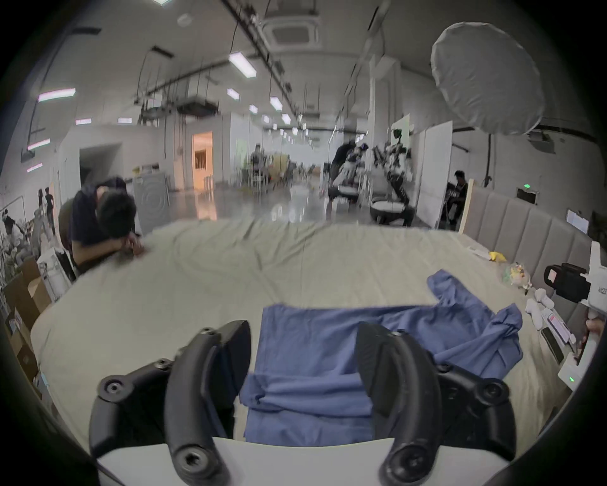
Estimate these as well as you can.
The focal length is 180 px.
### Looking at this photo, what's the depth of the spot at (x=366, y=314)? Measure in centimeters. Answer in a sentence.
In this image, the depth of the spot at (x=366, y=314) is roughly 37 centimetres.

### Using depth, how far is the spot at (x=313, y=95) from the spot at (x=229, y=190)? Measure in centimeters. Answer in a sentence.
The spot at (x=313, y=95) and the spot at (x=229, y=190) sit about 508 centimetres from each other.

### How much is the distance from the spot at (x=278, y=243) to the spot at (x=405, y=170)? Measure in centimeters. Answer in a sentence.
A straight line from the spot at (x=278, y=243) to the spot at (x=405, y=170) would be 243 centimetres long.

